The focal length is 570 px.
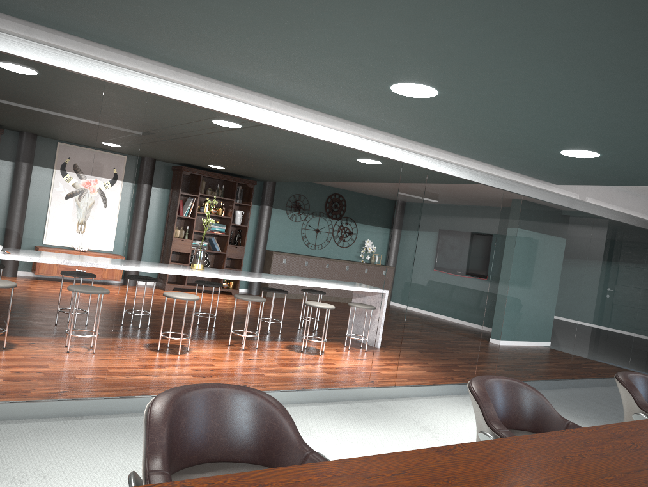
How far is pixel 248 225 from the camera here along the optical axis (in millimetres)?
9682

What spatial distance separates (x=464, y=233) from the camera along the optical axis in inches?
194

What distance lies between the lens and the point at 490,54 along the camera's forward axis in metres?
2.29

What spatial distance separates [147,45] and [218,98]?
2.18 ft

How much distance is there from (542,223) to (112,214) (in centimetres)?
407

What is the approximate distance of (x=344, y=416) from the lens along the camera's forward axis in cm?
393

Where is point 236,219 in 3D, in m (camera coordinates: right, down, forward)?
(-1.51, -0.41, 9.73)

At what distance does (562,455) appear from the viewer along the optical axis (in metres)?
1.57

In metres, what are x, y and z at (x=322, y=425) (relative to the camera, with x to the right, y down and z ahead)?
(-0.01, 1.18, 3.66)

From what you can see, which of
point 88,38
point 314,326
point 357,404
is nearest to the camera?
point 88,38

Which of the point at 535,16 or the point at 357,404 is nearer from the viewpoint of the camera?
the point at 535,16

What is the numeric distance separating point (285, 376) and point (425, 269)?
1.47 metres

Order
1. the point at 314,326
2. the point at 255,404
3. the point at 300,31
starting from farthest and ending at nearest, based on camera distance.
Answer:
the point at 314,326 → the point at 300,31 → the point at 255,404

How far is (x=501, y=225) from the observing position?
5.20 meters

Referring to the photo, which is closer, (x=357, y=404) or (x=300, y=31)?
(x=300, y=31)

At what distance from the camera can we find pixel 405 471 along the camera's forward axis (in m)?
1.28

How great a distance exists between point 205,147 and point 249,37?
13.8 feet

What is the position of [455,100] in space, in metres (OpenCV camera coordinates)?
(0.71, -0.76, 3.04)

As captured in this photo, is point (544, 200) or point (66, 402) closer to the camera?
point (66, 402)

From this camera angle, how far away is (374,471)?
1.25 m

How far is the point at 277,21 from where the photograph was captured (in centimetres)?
228

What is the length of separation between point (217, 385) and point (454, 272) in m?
3.64

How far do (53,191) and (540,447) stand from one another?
2.64m
